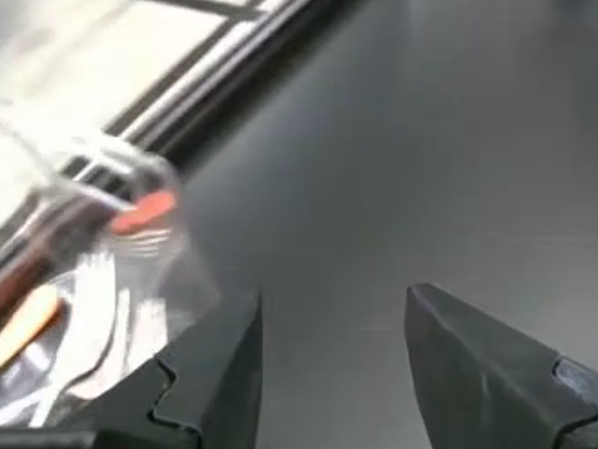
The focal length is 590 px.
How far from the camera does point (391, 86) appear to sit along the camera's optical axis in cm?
33.0

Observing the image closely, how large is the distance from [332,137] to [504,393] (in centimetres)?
25.5

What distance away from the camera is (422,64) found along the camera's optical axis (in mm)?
334

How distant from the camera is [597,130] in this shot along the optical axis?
27.1 centimetres

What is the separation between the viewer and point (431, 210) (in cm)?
26.7

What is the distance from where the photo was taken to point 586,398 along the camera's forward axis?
0.213 ft

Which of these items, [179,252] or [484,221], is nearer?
[484,221]

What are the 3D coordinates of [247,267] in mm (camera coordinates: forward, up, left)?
(275, -20, 24)

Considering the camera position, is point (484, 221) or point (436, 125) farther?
point (436, 125)

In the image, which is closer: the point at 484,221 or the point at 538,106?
the point at 484,221

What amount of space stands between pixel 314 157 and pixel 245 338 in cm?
23.5

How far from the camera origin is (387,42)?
1.171 feet

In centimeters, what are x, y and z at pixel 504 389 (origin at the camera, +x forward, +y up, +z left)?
(7.0, -1.9, -2.4)

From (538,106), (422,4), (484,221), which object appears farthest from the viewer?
(422,4)

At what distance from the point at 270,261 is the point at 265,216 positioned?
0.097 feet

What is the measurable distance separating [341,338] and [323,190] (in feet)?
0.274

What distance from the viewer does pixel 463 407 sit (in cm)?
8.1

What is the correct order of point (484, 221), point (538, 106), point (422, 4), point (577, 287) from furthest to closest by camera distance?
point (422, 4) > point (538, 106) > point (484, 221) > point (577, 287)

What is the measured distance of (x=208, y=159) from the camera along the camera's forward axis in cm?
33.2

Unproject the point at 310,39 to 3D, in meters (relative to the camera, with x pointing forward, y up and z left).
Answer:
(0.382, 0.121, -0.007)

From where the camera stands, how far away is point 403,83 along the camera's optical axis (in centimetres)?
33.0

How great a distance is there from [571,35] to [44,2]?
2.812m

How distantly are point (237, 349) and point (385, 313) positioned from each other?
0.557 ft
